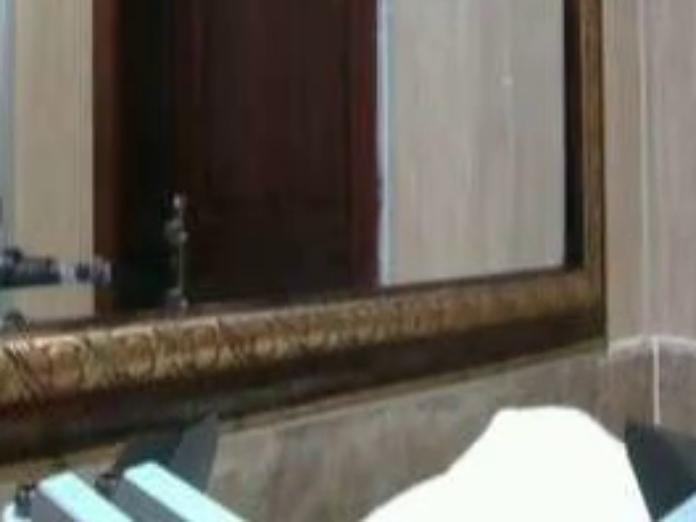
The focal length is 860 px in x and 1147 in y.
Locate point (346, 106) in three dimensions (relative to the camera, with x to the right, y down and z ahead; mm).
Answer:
(-3, -156, 1145)

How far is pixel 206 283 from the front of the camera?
161.2 cm

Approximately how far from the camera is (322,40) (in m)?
1.334

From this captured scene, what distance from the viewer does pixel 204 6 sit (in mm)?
1608

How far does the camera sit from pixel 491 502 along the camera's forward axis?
0.447 meters

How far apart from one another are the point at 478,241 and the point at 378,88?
8.79 inches

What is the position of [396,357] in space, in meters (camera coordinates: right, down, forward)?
(0.032, 0.047, 0.578)

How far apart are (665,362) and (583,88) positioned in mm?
218

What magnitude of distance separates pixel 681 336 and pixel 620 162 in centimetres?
13.1

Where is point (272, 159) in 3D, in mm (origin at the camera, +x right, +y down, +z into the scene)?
(-128, -131, 1452)

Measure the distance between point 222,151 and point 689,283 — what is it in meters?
0.968

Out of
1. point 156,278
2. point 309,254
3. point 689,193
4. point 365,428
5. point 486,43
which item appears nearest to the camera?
point 365,428

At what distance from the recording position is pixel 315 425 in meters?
0.544

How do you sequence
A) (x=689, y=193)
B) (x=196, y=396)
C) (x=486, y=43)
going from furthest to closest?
(x=486, y=43), (x=689, y=193), (x=196, y=396)

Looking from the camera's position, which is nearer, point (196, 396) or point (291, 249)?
point (196, 396)

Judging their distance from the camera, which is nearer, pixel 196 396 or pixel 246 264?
pixel 196 396

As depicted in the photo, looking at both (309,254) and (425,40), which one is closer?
(425,40)

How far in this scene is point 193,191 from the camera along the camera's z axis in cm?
163.9

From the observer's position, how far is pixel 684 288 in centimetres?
78.1

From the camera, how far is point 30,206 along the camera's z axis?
76.75 inches

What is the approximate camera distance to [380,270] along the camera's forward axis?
108.2 cm

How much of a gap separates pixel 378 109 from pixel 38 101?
3.677 feet

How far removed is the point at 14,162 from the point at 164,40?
531 millimetres
